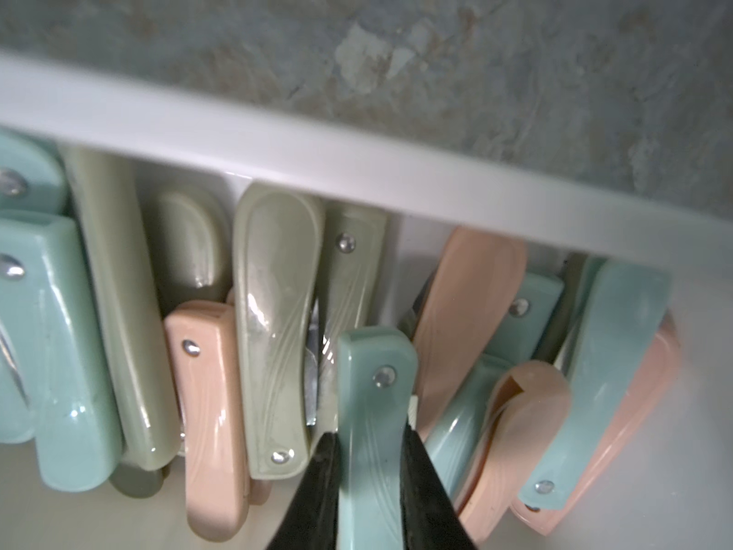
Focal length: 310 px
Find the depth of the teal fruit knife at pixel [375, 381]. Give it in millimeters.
85 millimeters or so.
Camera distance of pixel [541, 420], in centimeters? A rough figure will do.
Approximately 10 centimeters.
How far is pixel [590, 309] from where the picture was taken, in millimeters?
Looks like 91 millimeters.
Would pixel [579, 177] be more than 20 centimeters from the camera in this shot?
no
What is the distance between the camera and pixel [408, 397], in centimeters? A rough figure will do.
That's 9 centimeters.
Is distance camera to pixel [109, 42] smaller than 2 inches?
no
